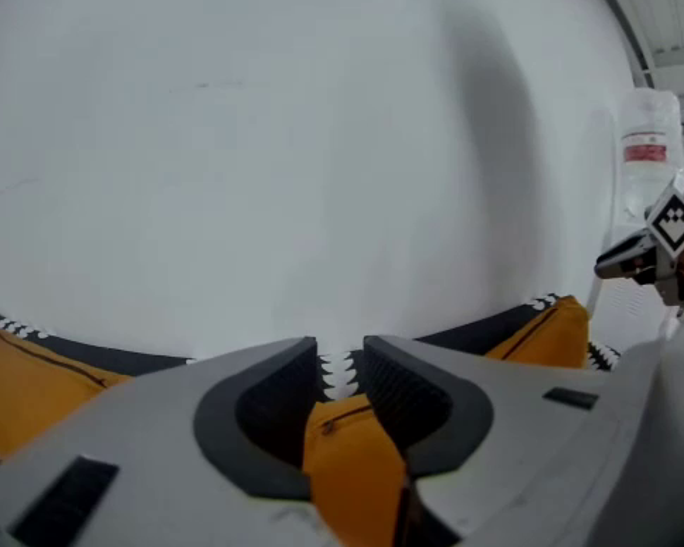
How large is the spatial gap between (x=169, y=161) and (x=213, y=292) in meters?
0.174

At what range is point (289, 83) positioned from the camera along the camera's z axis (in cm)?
17.7

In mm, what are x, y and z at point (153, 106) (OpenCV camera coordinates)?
(-226, -190, 146)

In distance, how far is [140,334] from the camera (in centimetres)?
25.2

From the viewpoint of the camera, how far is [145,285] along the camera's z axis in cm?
22.8

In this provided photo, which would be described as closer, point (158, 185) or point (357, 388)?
point (158, 185)

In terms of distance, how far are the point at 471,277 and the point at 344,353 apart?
0.243 metres

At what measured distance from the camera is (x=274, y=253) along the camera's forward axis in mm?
251

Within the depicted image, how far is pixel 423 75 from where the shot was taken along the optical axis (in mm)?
201

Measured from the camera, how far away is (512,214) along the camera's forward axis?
0.318 m

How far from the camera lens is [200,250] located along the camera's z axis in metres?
0.229

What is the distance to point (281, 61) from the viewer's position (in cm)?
16.3

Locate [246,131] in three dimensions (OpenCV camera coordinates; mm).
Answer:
(-107, -156, 189)

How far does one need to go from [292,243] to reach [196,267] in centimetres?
12.9

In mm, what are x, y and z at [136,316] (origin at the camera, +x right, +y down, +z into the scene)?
(-302, 79, 240)

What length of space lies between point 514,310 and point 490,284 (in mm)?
103

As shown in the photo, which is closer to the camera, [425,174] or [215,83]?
[215,83]

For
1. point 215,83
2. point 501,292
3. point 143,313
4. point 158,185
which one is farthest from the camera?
point 501,292

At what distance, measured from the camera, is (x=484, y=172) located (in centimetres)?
27.5

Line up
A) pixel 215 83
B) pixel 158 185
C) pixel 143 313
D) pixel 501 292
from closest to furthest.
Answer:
pixel 215 83
pixel 158 185
pixel 143 313
pixel 501 292

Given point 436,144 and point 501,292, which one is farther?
point 501,292

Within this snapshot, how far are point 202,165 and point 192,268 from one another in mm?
130

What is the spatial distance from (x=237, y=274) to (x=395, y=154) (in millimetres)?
252
